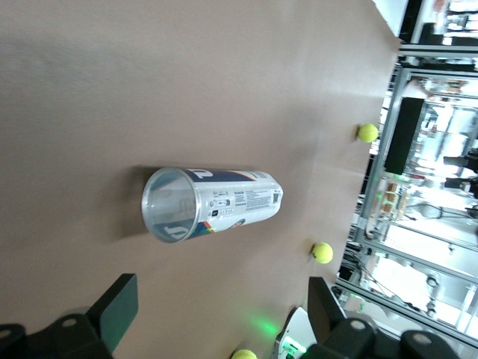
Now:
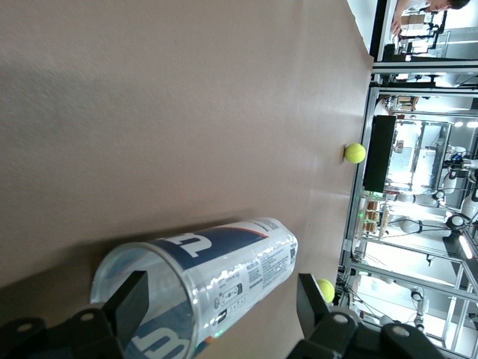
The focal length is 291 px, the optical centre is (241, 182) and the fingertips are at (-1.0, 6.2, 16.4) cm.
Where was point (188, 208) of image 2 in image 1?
[204, 155]
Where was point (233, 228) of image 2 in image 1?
[231, 172]
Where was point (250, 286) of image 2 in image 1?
[236, 204]
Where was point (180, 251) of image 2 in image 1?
[193, 174]
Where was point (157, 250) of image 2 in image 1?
[182, 172]
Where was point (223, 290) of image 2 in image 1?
[216, 199]
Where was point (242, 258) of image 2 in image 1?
[231, 186]
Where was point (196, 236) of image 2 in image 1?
[204, 170]
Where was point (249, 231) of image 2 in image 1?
[242, 175]
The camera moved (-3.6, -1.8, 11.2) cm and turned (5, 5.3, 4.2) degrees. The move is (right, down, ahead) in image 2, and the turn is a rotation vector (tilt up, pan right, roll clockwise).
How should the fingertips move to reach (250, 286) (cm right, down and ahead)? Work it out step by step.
Match in image 1: (236, 204)
Lens distortion: small
Without the rotation = (236, 204) rotated by (-5, -5.3, -4.2) degrees = (211, 231)
Shift in y = 231 - 286 = -55 px
Pixels from centre = 231 - 182 = 49 px
Depth = (focal length · move down - pixels from centre · move ahead) / shift = (291 · (-1.8) - 49 · 11.2) / (-55) = (-523.8 - 548.8) / (-55) = -1072.6 / (-55) = 19.5 cm
Right of the camera = (x - centre x) · depth / focal length = (250 - 241) · 19.5 / 291 = 0.6 cm
Down from the camera = (y - centre y) · depth / focal length = (286 - 182) · 19.5 / 291 = 7.0 cm
Offset = (right, down, depth) - fingertips = (0.6, 7.0, 19.5) - (-1.0, 6.2, 16.4) = (1.6, 0.8, 3.1) cm
Between the fingers? no
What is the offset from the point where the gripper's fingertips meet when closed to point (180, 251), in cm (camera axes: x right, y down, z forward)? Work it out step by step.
Match in image 1: (193, 174)
Lens distortion: small
Without the rotation = (193, 174) rotated by (-5, -5.3, -4.2) degrees = (165, 204)
Shift in y = 204 - 251 = -47 px
Pixels from centre = 204 - 182 = 22 px
Depth = (focal length · move down - pixels from centre · move ahead) / shift = (291 · (-1.8) - 22 · 11.2) / (-47) = (-523.8 - 246.4) / (-47) = -770.2 / (-47) = 16.4 cm
Right of the camera = (x - centre x) · depth / focal length = (180 - 241) · 16.4 / 291 = -3.4 cm
Down from the camera = (y - centre y) · depth / focal length = (251 - 182) · 16.4 / 291 = 3.9 cm
Offset = (right, down, depth) - fingertips = (-3.4, 3.9, 16.4) - (-1.0, 6.2, 16.4) = (-2.4, -2.3, 0.0) cm
Between the fingers? no
